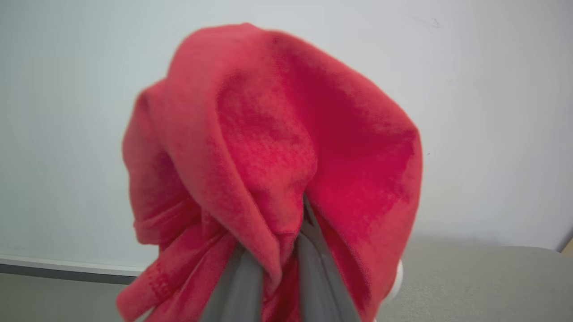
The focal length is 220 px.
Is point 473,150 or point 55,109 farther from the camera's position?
point 473,150

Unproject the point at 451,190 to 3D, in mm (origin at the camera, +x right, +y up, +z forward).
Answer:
(467, -32, 598)

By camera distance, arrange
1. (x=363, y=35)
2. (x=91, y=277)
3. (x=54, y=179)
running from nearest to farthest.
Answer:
(x=363, y=35), (x=54, y=179), (x=91, y=277)

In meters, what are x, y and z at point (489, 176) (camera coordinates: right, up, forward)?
(0.577, 0.006, 0.590)

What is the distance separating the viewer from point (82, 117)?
465 mm

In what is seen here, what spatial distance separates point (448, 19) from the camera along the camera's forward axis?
434mm

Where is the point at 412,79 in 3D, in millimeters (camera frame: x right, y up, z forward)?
(285, 224, 480)

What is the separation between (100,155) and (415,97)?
2.457 feet

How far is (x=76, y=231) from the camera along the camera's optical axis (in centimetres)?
57.0

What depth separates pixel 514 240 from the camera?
2.292 ft

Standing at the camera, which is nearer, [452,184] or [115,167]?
[115,167]

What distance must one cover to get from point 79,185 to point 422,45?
0.863 metres

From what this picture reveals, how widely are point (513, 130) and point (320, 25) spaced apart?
57.5 cm

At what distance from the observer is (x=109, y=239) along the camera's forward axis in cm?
58.7

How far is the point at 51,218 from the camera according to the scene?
1.802 feet

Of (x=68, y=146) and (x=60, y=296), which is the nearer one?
(x=68, y=146)

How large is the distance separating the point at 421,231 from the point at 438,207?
0.089 m

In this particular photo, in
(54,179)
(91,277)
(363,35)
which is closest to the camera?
(363,35)

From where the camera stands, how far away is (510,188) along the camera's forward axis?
61.3 cm

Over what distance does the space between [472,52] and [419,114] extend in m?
0.171

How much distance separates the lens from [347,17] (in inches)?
16.68

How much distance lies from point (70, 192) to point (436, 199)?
0.974 m

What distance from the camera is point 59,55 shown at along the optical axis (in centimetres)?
41.6
